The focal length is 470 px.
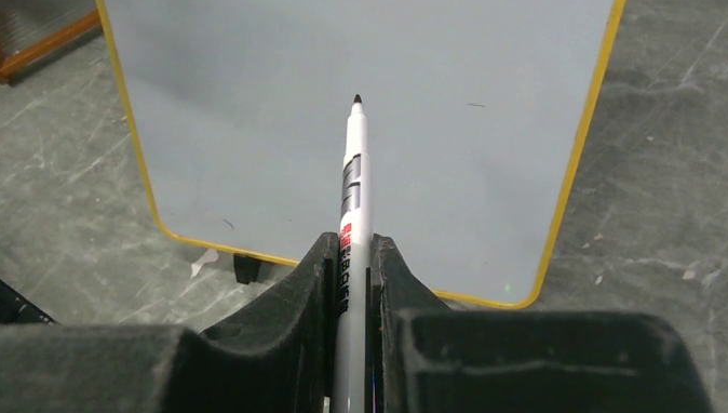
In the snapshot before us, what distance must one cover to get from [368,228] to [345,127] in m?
0.205

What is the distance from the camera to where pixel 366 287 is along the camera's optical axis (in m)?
0.130

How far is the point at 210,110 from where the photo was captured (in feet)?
1.143

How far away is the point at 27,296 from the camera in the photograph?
489 millimetres

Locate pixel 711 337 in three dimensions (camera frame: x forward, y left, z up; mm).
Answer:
(380, -287, -109)

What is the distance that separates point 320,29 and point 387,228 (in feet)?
0.531

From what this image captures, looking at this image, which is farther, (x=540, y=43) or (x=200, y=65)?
(x=200, y=65)

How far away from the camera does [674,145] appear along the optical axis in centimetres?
43.9

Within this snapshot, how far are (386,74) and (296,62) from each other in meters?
0.062

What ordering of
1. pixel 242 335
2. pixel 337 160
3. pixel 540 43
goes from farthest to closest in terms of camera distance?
pixel 337 160 → pixel 540 43 → pixel 242 335

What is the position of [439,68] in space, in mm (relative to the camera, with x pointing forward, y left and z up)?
(307, -50, 92)

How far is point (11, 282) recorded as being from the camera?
49.8 cm

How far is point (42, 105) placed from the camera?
57.7cm

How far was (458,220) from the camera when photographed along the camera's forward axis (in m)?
0.368

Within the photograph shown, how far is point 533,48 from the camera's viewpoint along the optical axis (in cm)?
28.9

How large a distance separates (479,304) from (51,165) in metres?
0.496

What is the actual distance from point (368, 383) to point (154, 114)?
0.316m

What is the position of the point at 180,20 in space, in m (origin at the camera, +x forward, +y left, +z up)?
(0.314, 0.124, 0.126)

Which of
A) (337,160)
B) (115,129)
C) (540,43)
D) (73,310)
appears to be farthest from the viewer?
(115,129)

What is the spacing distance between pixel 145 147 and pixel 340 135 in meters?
0.166

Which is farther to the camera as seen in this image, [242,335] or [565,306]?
[565,306]

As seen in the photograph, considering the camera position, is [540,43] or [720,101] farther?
[720,101]

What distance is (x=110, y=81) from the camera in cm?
57.3
